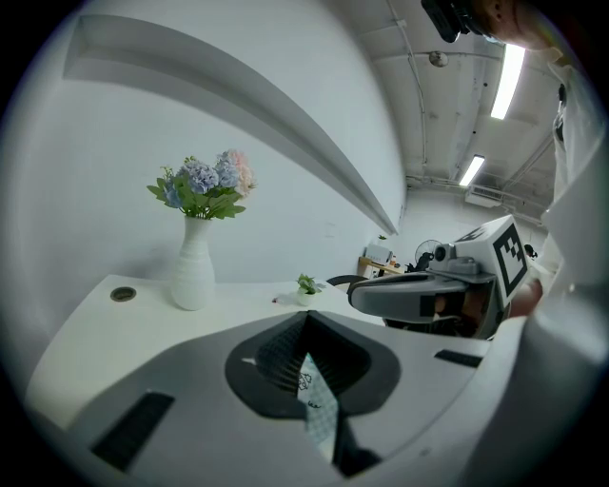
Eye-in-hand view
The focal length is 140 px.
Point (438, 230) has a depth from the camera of 3.379 meters.
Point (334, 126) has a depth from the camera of 0.643 meters.
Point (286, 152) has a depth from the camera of 0.652 meters.
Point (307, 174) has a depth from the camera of 0.803 meters.
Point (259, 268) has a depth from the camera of 0.707 meters.
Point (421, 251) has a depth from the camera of 3.510 meters.
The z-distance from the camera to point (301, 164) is 0.742 meters.
